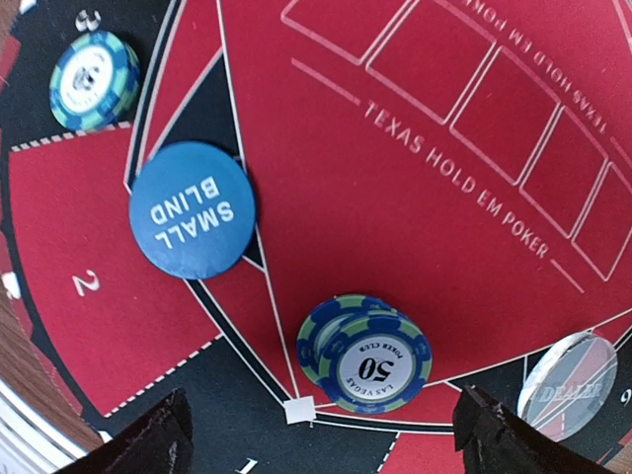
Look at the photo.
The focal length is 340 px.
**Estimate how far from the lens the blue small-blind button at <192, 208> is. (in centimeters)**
Somewhere near 11.0 cm.

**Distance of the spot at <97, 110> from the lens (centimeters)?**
It's about 9.9 cm away.

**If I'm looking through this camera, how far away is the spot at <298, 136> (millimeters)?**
Roughly 111 mm.

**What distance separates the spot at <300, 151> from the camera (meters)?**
Roughly 0.112 m from the viewpoint.

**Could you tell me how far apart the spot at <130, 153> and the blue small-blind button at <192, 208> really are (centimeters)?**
Roughly 3.5 cm.

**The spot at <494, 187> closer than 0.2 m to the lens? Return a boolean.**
true

